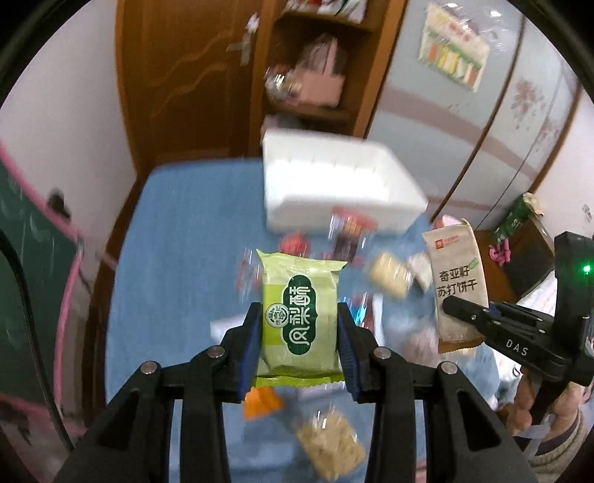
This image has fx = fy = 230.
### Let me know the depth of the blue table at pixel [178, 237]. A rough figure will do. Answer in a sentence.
It's roughly 37 centimeters from the lens.

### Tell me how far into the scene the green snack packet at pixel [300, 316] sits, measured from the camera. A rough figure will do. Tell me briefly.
Estimated at 11 centimeters.

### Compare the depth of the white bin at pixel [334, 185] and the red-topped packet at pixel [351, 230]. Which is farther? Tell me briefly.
The white bin, by depth.

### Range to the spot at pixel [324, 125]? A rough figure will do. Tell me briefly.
Looks like 102 centimeters.

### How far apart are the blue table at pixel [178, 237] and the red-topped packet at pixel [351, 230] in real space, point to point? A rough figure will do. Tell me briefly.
Roughly 30 centimeters in a straight line.

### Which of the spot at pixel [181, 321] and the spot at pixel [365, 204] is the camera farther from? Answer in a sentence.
The spot at pixel [365, 204] is the farther one.

